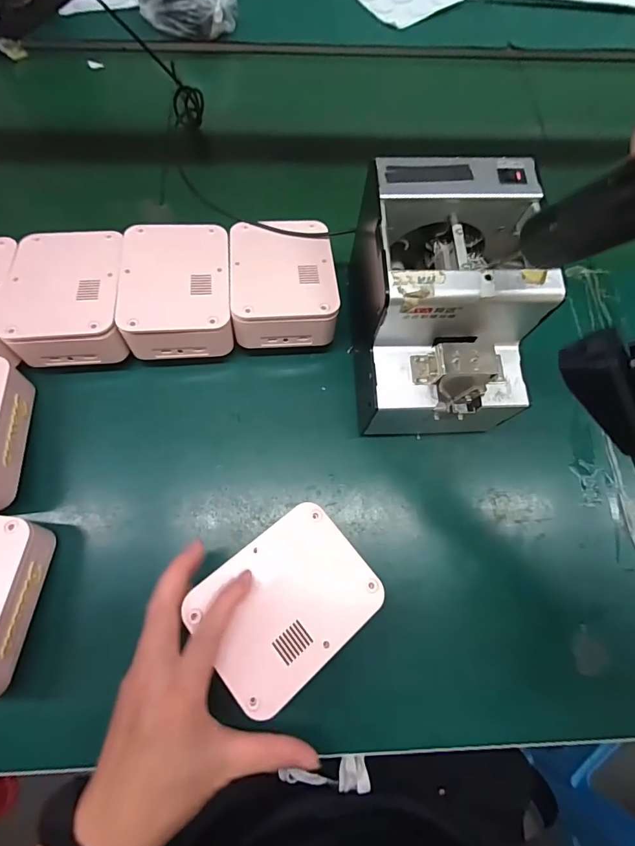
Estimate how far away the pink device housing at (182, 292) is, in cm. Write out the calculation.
Edge pixels: (174, 224), (174, 359)
Real size: about 13.3 cm
Apparent size = 359 - 224 = 135 px
Focal length: about 410 px
Distance from the camera = focal length * real size / apparent size = 410 * 13.3 / 135 = 40.4 cm
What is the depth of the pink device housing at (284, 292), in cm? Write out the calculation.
Edge pixels: (284, 221), (284, 348)
Real size: about 12.7 cm
Apparent size = 348 - 221 = 127 px
Distance from the camera = focal length * real size / apparent size = 410 * 12.7 / 127 = 41.0 cm
